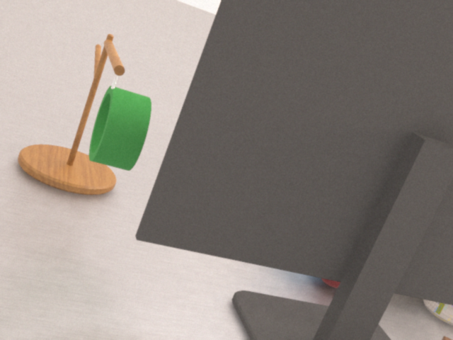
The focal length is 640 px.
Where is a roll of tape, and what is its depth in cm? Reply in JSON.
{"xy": [120, 128], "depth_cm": 73.6}
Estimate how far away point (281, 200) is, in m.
0.665
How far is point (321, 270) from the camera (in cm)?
71.6
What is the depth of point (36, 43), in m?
1.747
